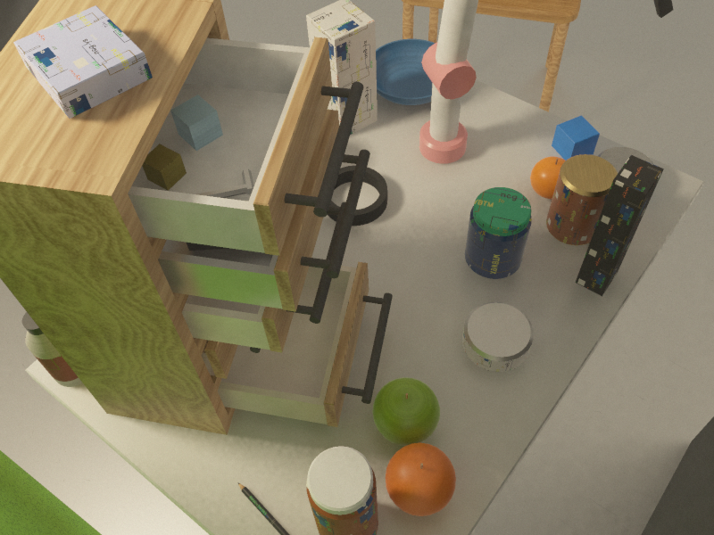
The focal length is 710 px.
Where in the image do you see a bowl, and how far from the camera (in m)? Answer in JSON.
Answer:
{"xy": [403, 72], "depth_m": 1.208}

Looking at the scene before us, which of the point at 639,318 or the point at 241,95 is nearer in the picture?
the point at 241,95

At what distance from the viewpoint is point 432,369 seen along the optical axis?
886 millimetres

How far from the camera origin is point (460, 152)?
42.44 inches

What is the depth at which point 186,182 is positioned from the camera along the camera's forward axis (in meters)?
0.610

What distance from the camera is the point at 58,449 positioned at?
1.577m

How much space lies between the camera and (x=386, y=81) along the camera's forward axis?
47.09 inches

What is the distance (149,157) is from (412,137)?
0.598 metres

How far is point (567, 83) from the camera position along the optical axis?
2209 mm

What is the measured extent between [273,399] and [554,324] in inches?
14.74

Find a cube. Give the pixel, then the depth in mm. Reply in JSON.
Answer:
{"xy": [196, 122], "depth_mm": 611}

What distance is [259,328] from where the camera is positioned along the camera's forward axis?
26.44 inches

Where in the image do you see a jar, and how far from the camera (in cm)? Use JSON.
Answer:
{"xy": [343, 493], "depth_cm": 64.6}

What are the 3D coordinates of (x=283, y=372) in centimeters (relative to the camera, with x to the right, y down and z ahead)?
(-9.0, 12.8, 86.9)

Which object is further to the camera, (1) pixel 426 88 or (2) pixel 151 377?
(1) pixel 426 88

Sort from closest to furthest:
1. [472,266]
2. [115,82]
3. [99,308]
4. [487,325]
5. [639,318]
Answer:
[115,82]
[99,308]
[487,325]
[472,266]
[639,318]

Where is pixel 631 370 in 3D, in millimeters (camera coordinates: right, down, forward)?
(629, 236, 1634)

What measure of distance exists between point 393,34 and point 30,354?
1500 millimetres

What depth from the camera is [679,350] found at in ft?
5.439

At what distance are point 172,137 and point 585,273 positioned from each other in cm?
55.6
